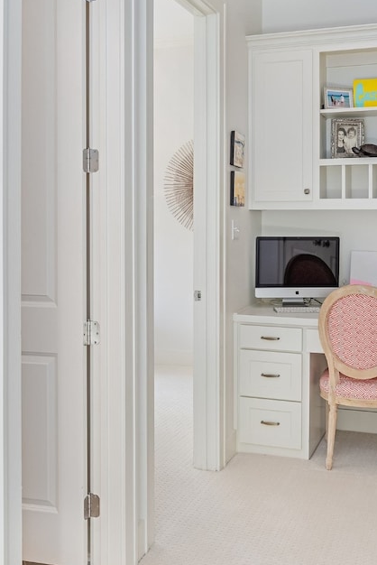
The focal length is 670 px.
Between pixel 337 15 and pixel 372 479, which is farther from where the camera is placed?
pixel 337 15

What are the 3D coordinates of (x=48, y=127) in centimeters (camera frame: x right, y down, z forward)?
(-50, -55, 240)

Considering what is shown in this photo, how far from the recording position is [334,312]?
328 cm

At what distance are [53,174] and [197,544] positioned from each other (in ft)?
5.00

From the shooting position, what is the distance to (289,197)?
380 centimetres

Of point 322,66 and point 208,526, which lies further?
point 322,66

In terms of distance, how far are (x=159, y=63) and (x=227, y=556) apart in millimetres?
4223

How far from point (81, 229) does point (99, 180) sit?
19 centimetres

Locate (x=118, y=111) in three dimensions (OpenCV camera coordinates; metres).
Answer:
(-0.24, -0.59, 2.32)

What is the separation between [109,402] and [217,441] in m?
1.18

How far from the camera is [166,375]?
5576mm

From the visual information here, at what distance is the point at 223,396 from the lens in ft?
11.5

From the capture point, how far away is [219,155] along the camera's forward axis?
335 centimetres

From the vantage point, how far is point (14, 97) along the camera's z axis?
66.1 inches

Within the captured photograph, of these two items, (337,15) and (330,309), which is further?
(337,15)

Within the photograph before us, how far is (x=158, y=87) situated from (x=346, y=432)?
130 inches

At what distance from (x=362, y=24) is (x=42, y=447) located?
2.86m

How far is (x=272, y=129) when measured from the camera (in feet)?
12.5

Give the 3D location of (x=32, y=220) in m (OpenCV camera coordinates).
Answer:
(-0.57, -0.23, 2.47)

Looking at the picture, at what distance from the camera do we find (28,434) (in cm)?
255

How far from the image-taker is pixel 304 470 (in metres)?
3.45

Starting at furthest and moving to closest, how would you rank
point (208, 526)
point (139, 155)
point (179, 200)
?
point (179, 200), point (208, 526), point (139, 155)

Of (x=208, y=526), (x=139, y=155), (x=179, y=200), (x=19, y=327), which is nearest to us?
(x=19, y=327)
